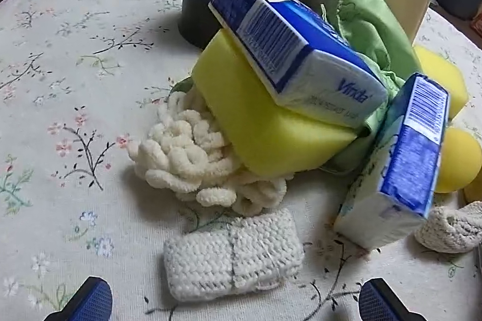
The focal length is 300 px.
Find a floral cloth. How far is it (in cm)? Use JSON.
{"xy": [25, 197], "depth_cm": 12.9}
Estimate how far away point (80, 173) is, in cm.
14.0
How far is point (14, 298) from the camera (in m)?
0.104
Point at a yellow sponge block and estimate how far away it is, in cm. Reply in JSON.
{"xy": [276, 141], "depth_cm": 10.2}
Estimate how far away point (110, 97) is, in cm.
16.7
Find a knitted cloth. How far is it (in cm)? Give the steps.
Position in the image: (243, 257)
Edge pixels: (166, 273), (301, 243)
Size in the image = √((301 − 166)² + (273 − 243)²) = 138 px
Physical size ≈ 5.1 cm
Distance from the camera = focal length × physical size / size in the image = 300 × 5.1 / 138 = 11.1 cm
